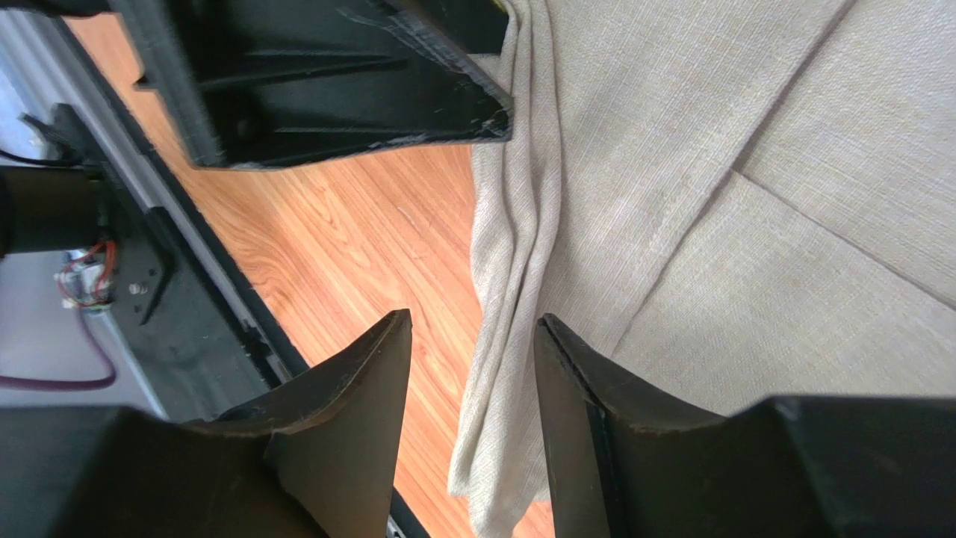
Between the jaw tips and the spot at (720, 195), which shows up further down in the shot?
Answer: the jaw tips
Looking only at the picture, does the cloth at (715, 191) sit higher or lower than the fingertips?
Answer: higher
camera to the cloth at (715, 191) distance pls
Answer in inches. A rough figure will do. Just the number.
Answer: 7
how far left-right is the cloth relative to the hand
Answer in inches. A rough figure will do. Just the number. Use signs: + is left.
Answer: -3
